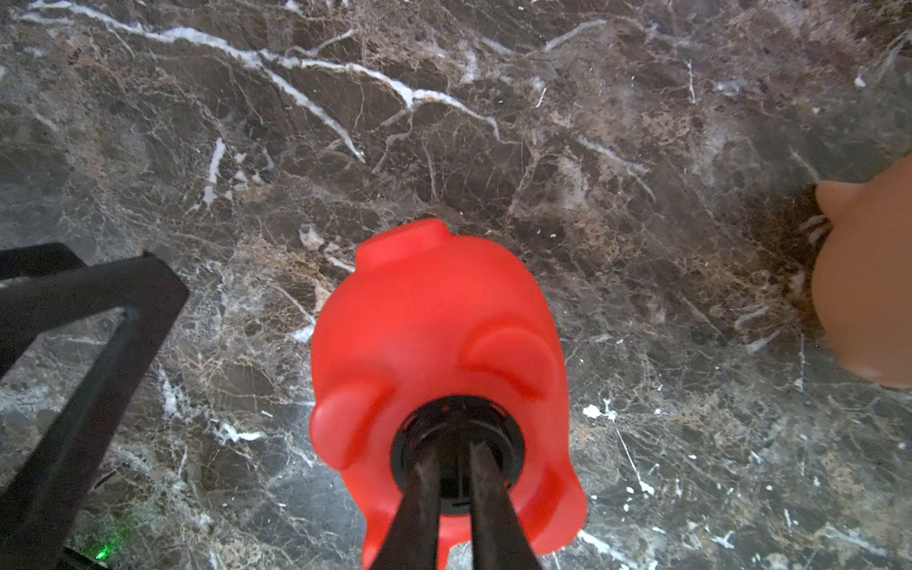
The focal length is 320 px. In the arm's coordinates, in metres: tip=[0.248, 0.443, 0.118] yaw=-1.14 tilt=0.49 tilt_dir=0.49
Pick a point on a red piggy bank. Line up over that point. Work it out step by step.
Red piggy bank: pixel (433, 316)
Going straight down, the gripper lands at: (456, 465)
Offset right in the image ~ -0.007 m
Offset up in the image ~ 0.042 m
Image right, in the arm's axes = (cos(yaw), sin(yaw)) = (cos(-1.14), sin(-1.14)) = (0.418, -0.909)
Image up, in the arm's axes = (-sin(yaw), cos(yaw)) = (0.909, 0.418)
Move = offset right * image right + offset up * image up = -0.007 * (0.418, -0.909) + 0.042 * (0.909, 0.418) = (0.035, 0.024) m
Target = tip + move = (0.248, 0.443) + (0.035, 0.024) = (0.283, 0.467) m
Length of the move = sqrt(0.035**2 + 0.024**2) = 0.042 m
Lined up before the move (within 0.02 m)? 0.042 >= 0.02, so no
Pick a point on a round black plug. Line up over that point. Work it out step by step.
Round black plug: pixel (508, 440)
Going straight down, the gripper lands at: (456, 465)
Offset right in the image ~ 0.017 m
Offset up in the image ~ 0.005 m
Image right, in the arm's axes = (cos(yaw), sin(yaw)) = (cos(-1.14), sin(-1.14)) = (0.418, -0.909)
Image up, in the arm's axes = (-sin(yaw), cos(yaw)) = (0.909, 0.418)
Move = offset right * image right + offset up * image up = 0.017 * (0.418, -0.909) + 0.005 * (0.909, 0.418) = (0.012, -0.013) m
Target = tip + move = (0.248, 0.443) + (0.012, -0.013) = (0.260, 0.430) m
Length of the move = sqrt(0.012**2 + (-0.013)**2) = 0.018 m
Lined up before the move (within 0.02 m)? 0.018 < 0.02, so yes
